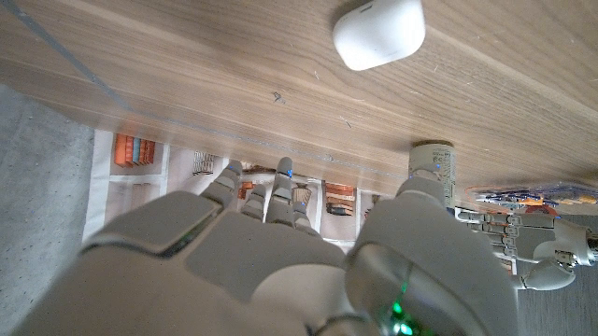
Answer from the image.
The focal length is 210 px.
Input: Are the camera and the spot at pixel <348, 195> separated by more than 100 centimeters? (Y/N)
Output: N
